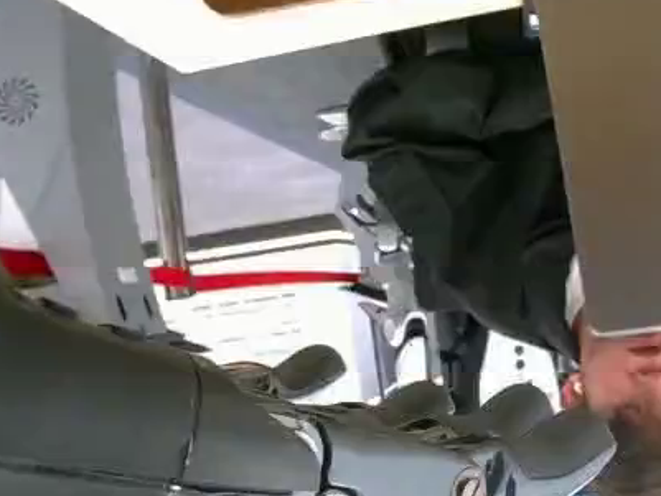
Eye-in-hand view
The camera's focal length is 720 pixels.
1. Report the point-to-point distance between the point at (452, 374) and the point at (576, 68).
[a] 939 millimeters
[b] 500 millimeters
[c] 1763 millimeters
[c] 1763 millimeters
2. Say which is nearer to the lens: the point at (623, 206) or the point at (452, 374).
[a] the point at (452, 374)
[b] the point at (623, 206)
[b] the point at (623, 206)
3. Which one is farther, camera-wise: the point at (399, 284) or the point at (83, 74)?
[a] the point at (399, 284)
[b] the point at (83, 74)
[a] the point at (399, 284)
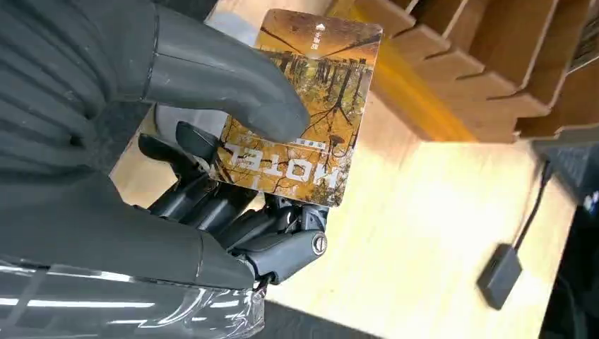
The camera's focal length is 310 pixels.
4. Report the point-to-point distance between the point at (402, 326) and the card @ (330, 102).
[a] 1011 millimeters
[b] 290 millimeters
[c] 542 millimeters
[b] 290 millimeters
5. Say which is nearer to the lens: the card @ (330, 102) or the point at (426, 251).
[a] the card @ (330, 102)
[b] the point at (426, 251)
[a] the card @ (330, 102)
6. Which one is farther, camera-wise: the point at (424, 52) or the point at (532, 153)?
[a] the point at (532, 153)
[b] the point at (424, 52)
[a] the point at (532, 153)
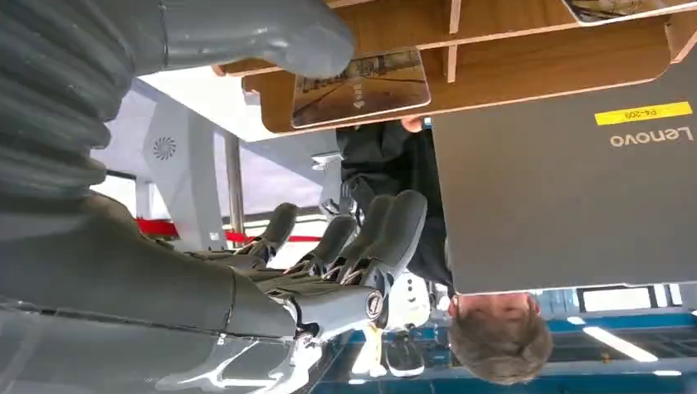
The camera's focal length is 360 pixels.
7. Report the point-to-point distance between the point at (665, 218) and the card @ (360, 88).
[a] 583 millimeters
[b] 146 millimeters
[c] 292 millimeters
[c] 292 millimeters
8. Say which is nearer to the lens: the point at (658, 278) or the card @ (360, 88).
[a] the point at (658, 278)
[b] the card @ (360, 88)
[b] the card @ (360, 88)
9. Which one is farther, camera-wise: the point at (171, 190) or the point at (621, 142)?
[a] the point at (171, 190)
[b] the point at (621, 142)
[a] the point at (171, 190)
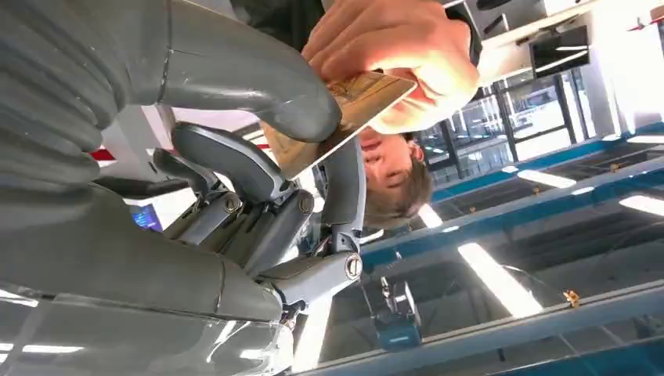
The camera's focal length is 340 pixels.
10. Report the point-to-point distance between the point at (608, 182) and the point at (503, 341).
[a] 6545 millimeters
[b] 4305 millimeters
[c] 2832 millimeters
[c] 2832 millimeters
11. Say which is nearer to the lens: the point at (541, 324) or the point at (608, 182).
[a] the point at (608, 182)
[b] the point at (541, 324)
[b] the point at (541, 324)
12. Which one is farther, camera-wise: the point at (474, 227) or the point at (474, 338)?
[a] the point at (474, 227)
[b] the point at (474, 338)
[a] the point at (474, 227)
